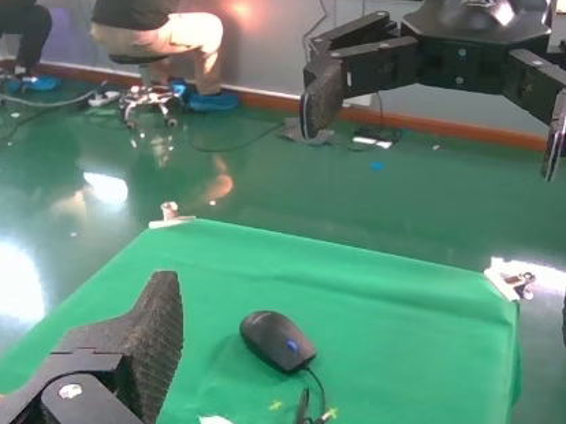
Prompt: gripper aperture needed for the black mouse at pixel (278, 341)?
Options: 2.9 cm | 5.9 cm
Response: 5.9 cm

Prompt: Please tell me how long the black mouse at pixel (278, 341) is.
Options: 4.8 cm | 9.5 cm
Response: 9.5 cm

